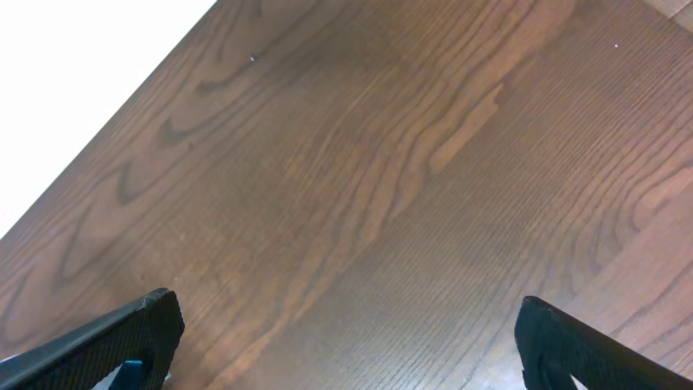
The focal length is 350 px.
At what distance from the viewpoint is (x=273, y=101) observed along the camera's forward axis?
0.423m

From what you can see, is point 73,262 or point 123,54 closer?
point 123,54

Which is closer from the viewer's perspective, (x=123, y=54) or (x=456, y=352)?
(x=456, y=352)

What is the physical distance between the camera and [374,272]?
37.8 centimetres

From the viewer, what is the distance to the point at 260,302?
397 millimetres

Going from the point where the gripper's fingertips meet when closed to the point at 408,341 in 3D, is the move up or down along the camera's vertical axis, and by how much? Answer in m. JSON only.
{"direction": "down", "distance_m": 0.119}

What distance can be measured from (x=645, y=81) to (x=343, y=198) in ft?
1.083

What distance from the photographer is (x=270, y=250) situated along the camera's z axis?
402 mm

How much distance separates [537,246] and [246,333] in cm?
32.6

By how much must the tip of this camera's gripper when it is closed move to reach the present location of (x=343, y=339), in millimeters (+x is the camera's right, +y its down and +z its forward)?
(1, 122, 281)

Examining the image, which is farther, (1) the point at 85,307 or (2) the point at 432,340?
(1) the point at 85,307

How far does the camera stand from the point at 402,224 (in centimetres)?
37.9

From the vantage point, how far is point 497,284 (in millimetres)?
355

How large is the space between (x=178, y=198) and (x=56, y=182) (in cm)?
18.5

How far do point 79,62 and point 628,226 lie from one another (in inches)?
23.16

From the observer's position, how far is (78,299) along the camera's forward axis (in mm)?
441

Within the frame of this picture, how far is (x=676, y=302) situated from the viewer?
0.325 m

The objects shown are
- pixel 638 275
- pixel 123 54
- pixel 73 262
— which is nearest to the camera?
pixel 638 275

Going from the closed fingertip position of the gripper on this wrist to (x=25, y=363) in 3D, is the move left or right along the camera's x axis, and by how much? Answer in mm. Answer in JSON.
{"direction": "left", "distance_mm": 57}

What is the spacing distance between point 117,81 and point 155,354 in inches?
17.66

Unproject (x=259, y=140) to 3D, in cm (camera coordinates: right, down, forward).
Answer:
(-10.0, -6.4, 42.0)

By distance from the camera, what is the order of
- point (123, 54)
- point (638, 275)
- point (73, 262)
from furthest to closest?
point (73, 262) > point (123, 54) > point (638, 275)

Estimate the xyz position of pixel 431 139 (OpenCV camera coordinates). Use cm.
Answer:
(9.6, -5.9, 38.3)

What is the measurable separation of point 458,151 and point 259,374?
329 millimetres

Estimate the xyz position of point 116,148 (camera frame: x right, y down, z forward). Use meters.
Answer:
(-0.297, -0.058, 0.456)

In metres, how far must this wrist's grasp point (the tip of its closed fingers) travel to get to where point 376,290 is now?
0.291

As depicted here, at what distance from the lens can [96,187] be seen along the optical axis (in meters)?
0.455
